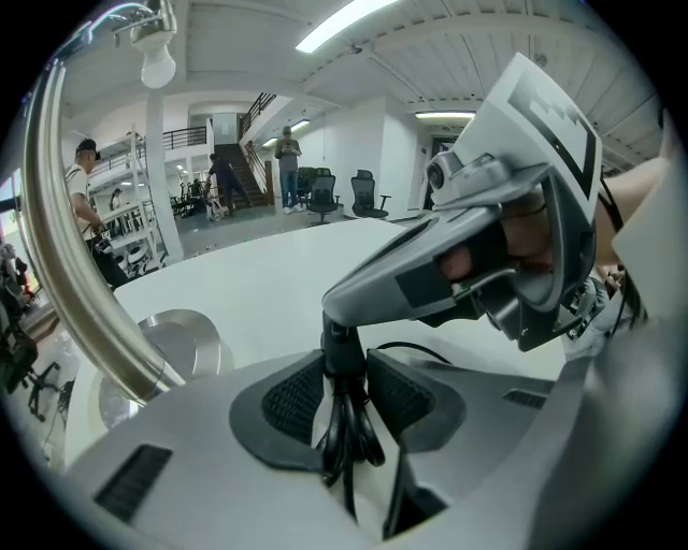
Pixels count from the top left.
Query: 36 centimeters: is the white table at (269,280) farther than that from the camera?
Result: No.
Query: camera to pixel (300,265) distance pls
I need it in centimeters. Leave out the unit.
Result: 27.5
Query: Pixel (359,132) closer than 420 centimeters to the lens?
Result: Yes.
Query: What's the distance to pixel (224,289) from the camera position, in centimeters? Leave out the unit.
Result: 20.9
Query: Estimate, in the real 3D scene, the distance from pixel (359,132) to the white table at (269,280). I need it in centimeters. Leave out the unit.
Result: 400.6
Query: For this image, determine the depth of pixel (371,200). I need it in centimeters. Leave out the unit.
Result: 284.0
